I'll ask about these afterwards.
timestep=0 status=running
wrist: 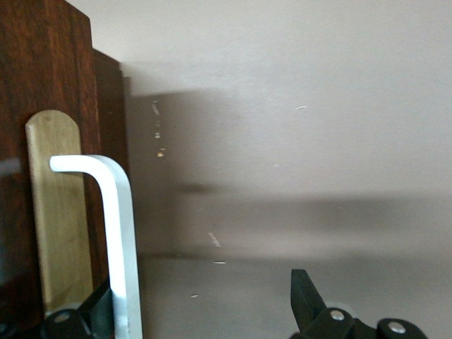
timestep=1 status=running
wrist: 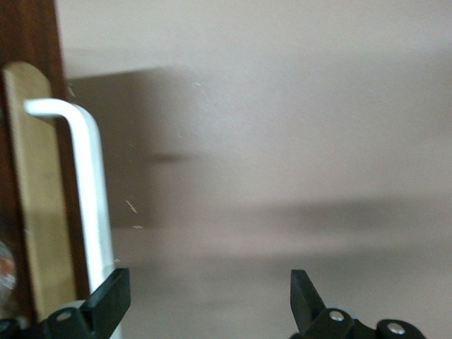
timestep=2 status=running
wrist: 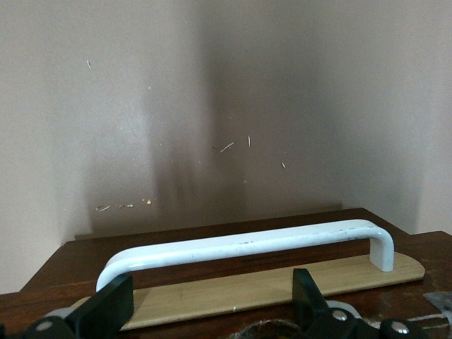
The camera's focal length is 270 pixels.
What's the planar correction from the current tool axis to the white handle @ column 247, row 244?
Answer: Right: 21 millimeters, up: 25 millimeters.
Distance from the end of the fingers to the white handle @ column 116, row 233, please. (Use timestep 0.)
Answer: 69 millimeters.
